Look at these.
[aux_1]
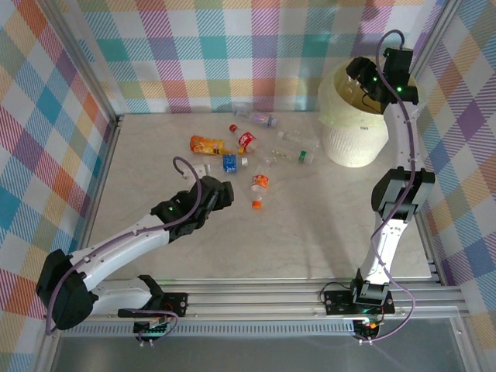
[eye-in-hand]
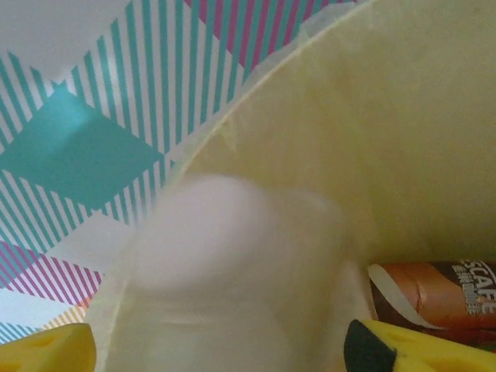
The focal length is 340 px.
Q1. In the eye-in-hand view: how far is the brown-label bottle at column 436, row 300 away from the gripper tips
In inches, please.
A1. Approximately 7.8 in

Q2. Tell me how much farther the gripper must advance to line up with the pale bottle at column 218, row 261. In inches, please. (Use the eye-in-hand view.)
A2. Approximately 2.6 in

